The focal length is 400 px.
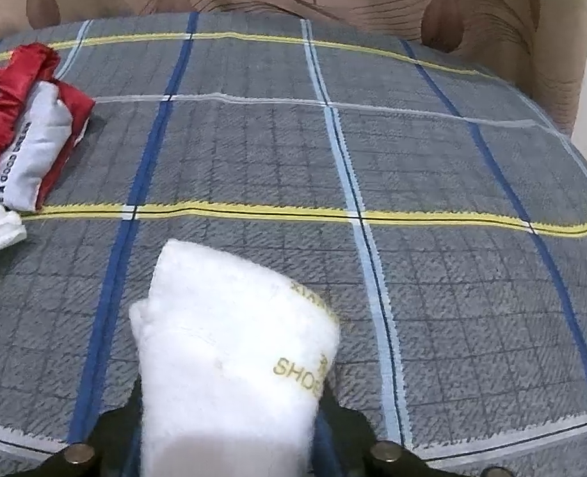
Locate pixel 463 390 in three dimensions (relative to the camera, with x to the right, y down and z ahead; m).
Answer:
(0.063, 0.052, 0.124)

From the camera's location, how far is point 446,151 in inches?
8.99

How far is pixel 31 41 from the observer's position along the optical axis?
0.934ft

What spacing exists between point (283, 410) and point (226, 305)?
0.030 m

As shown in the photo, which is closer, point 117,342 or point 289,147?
point 117,342

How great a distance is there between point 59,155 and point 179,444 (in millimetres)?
168

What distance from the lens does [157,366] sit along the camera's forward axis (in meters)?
0.088

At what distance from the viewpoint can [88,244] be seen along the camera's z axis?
5.90 inches

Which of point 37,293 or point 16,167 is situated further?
point 16,167

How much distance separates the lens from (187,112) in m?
0.226

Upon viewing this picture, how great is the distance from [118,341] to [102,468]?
6.4cm

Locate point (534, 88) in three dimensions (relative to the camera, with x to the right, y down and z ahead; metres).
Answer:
(0.267, -0.166, 0.349)

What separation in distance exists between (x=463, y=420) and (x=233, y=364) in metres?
0.084

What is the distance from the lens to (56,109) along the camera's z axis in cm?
17.3

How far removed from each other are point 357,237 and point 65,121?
15.9 centimetres

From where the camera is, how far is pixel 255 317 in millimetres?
99

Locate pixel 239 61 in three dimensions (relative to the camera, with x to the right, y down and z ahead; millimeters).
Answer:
(-38, -138, 282)

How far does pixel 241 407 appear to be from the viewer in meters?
0.084

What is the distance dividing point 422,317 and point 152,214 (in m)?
0.122

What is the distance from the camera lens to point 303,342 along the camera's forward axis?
0.099 metres

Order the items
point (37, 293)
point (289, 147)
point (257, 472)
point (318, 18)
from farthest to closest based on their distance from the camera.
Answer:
1. point (318, 18)
2. point (289, 147)
3. point (37, 293)
4. point (257, 472)

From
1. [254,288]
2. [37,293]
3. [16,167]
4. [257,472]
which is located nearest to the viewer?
[257,472]
